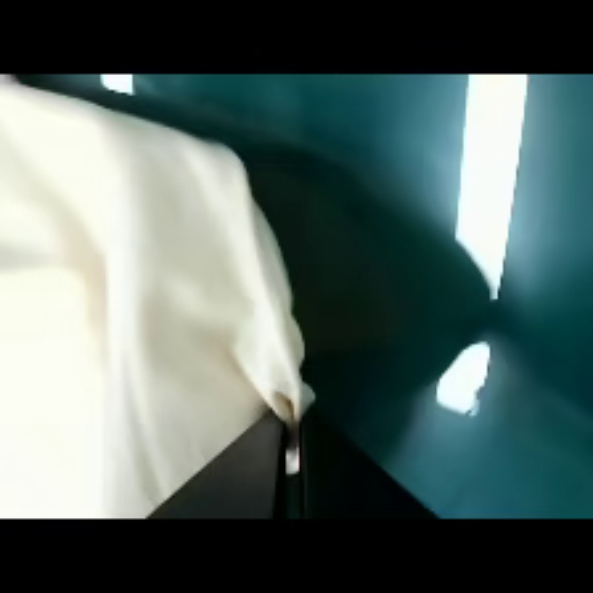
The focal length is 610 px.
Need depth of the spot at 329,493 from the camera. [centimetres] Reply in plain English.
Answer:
The spot at 329,493 has a depth from the camera of 11.7 centimetres.
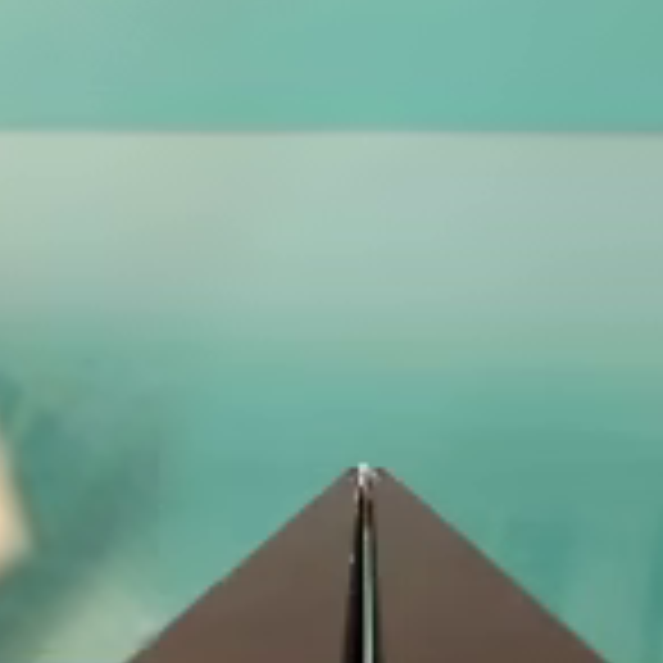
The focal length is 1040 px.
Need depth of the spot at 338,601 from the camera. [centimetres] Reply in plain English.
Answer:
The spot at 338,601 has a depth from the camera of 11.8 centimetres.
